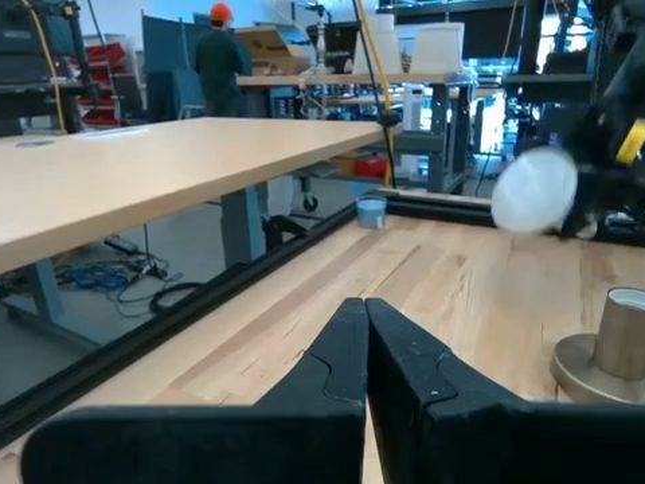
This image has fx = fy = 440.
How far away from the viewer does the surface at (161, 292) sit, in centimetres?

207.1 cm

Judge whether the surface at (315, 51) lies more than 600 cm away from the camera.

no

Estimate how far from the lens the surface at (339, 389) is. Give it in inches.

2.4 in

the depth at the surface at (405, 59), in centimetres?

222.5 cm

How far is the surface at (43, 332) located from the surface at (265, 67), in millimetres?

1925 mm

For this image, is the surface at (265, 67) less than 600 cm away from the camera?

yes

